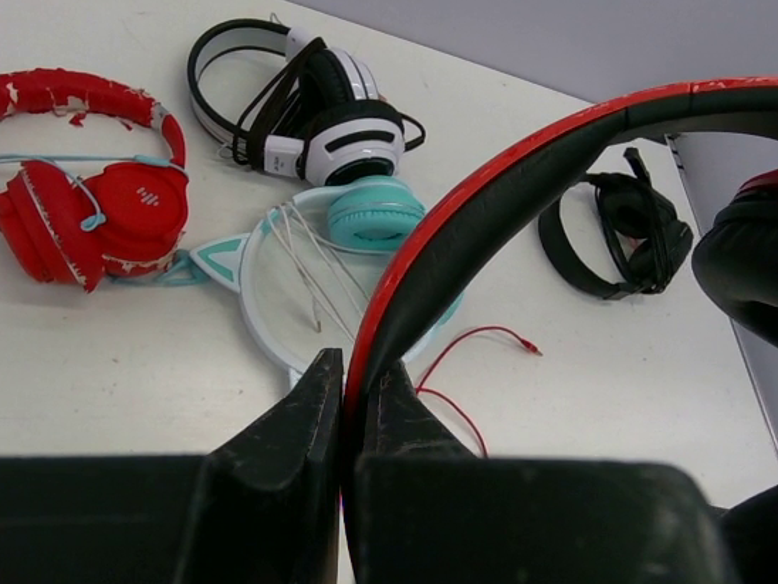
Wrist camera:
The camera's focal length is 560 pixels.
### From the camera's point of view, is the ear cup at (50, 211) or the headband at (41, 90) farther away?
1. the headband
2. the ear cup
1

### Let me know the length of the ear cup at (50, 211).
1. 3.6 inches
2. 17.3 inches
3. 7.9 inches
1

